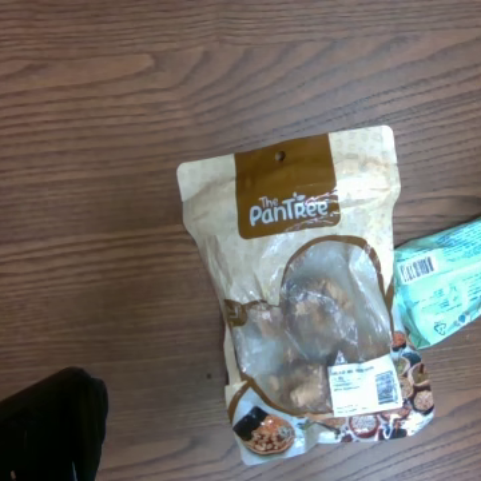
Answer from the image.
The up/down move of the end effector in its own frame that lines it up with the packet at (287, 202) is 3.2 centimetres down.
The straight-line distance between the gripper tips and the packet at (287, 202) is 20.4 centimetres.
